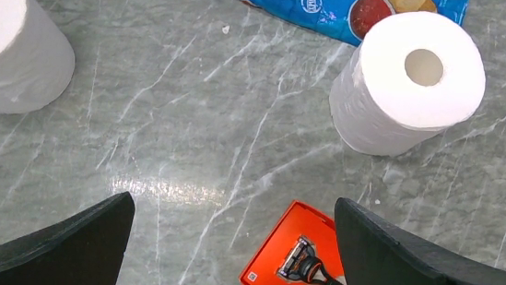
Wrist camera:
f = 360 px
**Question:** The bare white roll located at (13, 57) lands on which side, left or right, if the image is flipped top-to-bottom?
**Answer:** Left

**Question:** To bring the bare white roll and the gripper together by moving only the gripper, which way should it go in the camera view: right or left?
**Answer:** Left

